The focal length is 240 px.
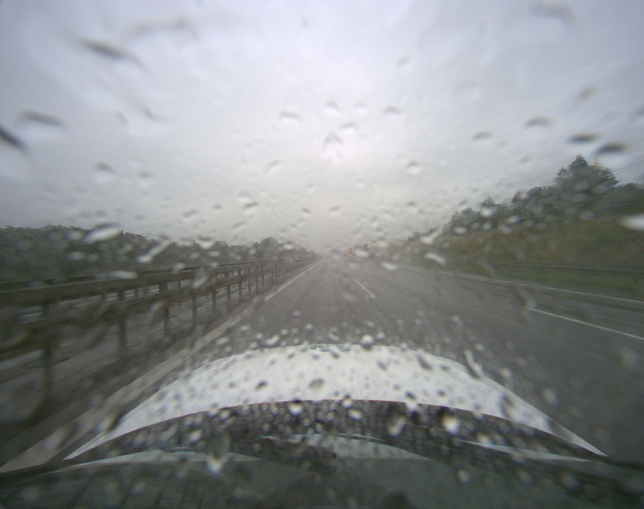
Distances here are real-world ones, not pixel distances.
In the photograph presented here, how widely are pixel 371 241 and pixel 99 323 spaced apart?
3318 centimetres

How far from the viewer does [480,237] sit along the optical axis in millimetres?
31743

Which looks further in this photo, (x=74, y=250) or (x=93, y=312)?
(x=74, y=250)

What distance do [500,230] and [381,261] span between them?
15.5 m

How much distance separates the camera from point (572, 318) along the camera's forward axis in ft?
17.3

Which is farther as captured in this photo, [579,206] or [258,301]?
[579,206]

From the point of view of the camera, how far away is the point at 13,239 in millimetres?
22856

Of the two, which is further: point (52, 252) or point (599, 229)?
point (52, 252)

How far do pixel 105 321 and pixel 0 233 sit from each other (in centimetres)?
3181

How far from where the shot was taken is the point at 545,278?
43.9ft

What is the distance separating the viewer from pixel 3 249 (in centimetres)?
2201

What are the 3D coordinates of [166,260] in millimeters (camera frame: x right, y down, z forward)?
(-28287, 1331, 42507)

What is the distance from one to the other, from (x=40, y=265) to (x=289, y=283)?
93.1ft

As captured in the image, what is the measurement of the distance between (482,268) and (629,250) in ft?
24.4

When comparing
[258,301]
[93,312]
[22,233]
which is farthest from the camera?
[22,233]

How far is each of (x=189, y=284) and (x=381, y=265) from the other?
30.0 m

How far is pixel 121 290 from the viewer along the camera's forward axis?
5.09 metres

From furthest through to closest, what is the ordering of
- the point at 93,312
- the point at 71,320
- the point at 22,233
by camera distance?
1. the point at 22,233
2. the point at 93,312
3. the point at 71,320

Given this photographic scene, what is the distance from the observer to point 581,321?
509cm

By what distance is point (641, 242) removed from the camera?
1351 cm

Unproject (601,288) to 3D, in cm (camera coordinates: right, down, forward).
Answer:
(1220, 153, 1068)

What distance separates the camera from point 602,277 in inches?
444

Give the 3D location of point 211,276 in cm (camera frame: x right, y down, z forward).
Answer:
(-431, 86, 900)
